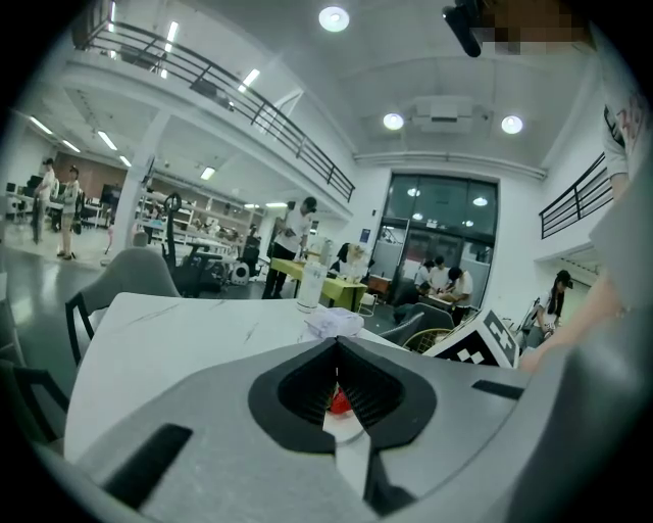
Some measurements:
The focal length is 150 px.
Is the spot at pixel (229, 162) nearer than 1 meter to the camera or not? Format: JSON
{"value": false}
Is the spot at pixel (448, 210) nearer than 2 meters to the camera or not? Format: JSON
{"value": false}
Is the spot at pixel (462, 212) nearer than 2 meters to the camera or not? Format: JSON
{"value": false}
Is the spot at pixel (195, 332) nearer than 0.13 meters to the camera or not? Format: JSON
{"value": false}
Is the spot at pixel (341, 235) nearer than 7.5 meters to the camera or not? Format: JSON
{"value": true}
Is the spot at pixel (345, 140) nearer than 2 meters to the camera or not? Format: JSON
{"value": false}
